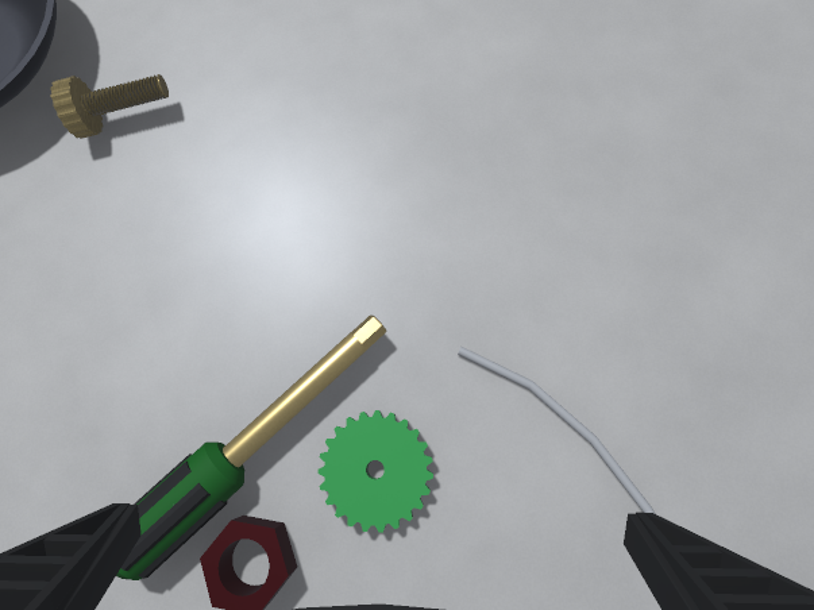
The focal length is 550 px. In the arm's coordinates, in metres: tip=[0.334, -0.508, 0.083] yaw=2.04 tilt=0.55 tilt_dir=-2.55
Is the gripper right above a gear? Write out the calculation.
Gear: at (365, 489)
Where the gripper would land: (399, 490)
Offset right in the image ≈ -0.011 m
Offset up in the image ≈ 0.000 m
Image right, in the arm's axes = (cos(yaw), sin(yaw)) = (cos(2.04), sin(2.04)) = (-0.452, 0.892)
Image up, in the arm's axes = (-sin(yaw), cos(yaw)) = (-0.892, -0.452)
Move = offset right × image right + offset up × image up = -0.011 × (-0.452, 0.892) + 0.000 × (-0.892, -0.452) = (0.005, -0.010) m
New position = tip + move = (0.334, -0.508) + (0.005, -0.010) = (0.339, -0.518) m
Length of the move = √(0.005² + (-0.010)²) = 0.011 m
Lined up (within 0.02 m)? 0.011 < 0.02, so yes
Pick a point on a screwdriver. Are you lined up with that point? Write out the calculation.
Screwdriver: at (223, 464)
Where the gripper would land: (399, 490)
Offset right in the image ≈ -0.058 m
Offset up in the image ≈ 0.008 m
Image right, in the arm's axes = (cos(yaw), sin(yaw)) = (cos(2.04), sin(2.04)) = (-0.452, 0.892)
Image up, in the arm's axes = (-sin(yaw), cos(yaw)) = (-0.892, -0.452)
Move = offset right × image right + offset up × image up = -0.058 × (-0.452, 0.892) + 0.008 × (-0.892, -0.452) = (0.019, -0.055) m
New position = tip + move = (0.334, -0.508) + (0.019, -0.055) = (0.353, -0.563) m
Length of the move = √(0.019² + (-0.055)²) = 0.058 m
Lined up (within 0.02 m)? 0.058 ≥ 0.02, so no
